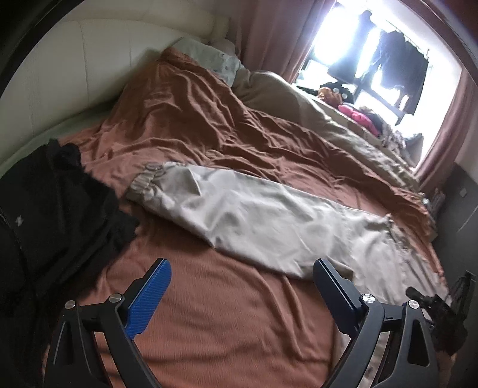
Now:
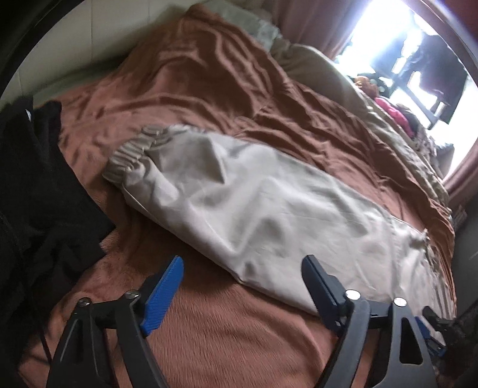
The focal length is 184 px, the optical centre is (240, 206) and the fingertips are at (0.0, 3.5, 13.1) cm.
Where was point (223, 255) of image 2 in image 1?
[201, 232]
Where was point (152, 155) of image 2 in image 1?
[156, 183]
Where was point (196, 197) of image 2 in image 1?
[184, 203]
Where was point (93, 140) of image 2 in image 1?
[111, 175]
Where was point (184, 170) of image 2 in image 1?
[176, 190]
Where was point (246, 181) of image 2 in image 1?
[214, 193]
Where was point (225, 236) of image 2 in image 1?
[202, 222]
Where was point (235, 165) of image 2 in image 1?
[206, 184]
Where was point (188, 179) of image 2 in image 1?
[179, 195]
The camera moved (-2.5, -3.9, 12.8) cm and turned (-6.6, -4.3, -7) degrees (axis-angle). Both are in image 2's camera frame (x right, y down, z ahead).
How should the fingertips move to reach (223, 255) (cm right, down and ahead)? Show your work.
In image 1: (201, 232)
Lens distortion: small
Without the rotation = (201, 232) rotated by (6.6, 4.3, 7) degrees = (214, 206)
Parallax in y = 206 - 255 = -49 px
Pixels from centre = 206 - 206 = 0 px
Depth = (focal length * move down - pixels from centre * move ahead) / parallax = (184 * (-3.9) - 0 * 12.8) / (-49) = (-717.6 - 0) / (-49) = -717.6 / (-49) = 14.6 cm
Right of the camera ≈ -1.5 cm
Down from the camera ≈ 4.0 cm
From the fingertips = (right, down, depth) - fingertips = (-1.5, 4.0, 14.6) - (0.0, 3.5, 13.1) = (-1.5, 0.5, 1.5) cm
Would the fingertips close on that exact spot? maybe
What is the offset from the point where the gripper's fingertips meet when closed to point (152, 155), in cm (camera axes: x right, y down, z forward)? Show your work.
In image 1: (156, 183)
Lens distortion: large, but it has little effect on this depth
Without the rotation = (156, 183) rotated by (6.6, 4.3, 7) degrees = (175, 153)
Parallax in x = 175 - 152 = 23 px
Pixels from centre = 175 - 240 = -65 px
Depth = (focal length * move right - pixels from centre * move ahead) / parallax = (184 * (-2.5) - (-65) * 12.8) / 23 = (-460 - (-832)) / 23 = 372 / 23 = 16.2 cm
Right of the camera ≈ -8.7 cm
Down from the camera ≈ -5.1 cm
From the fingertips = (right, down, depth) - fingertips = (-8.7, -5.1, 16.2) - (0.0, 3.5, 13.1) = (-8.7, -8.6, 3.1) cm
Would the fingertips close on that exact spot? no
